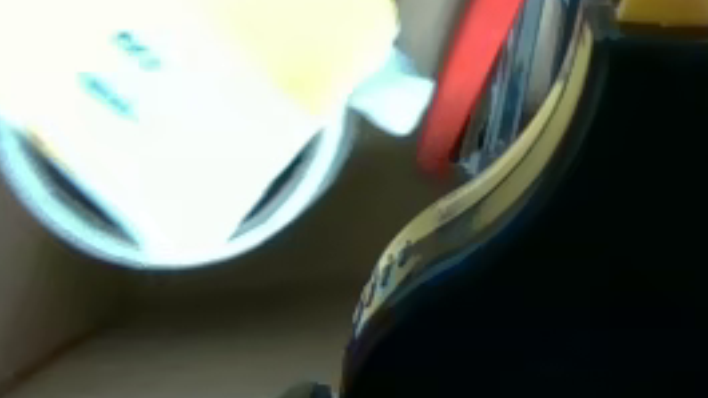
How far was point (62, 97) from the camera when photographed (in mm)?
200

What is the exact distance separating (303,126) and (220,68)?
22mm

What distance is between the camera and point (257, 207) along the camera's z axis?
0.655 feet

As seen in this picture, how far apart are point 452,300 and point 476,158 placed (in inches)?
7.93

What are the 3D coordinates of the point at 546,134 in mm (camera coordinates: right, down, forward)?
(18, -6, 77)

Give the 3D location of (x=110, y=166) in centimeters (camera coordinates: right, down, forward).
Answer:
(-5.0, -0.7, 20.0)

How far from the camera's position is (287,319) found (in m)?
0.29

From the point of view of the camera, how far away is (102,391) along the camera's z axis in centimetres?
24.2

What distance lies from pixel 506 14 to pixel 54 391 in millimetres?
162

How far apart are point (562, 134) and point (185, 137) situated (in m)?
0.14

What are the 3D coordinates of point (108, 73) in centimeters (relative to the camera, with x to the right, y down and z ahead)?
(-5.1, -2.7, 19.8)

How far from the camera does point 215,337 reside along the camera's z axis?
0.28 meters

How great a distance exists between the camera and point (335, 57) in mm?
190

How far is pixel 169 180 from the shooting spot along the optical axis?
198mm

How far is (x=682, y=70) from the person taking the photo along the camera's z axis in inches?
2.67

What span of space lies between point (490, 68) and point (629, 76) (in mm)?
204

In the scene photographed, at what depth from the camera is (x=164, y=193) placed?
0.20 meters
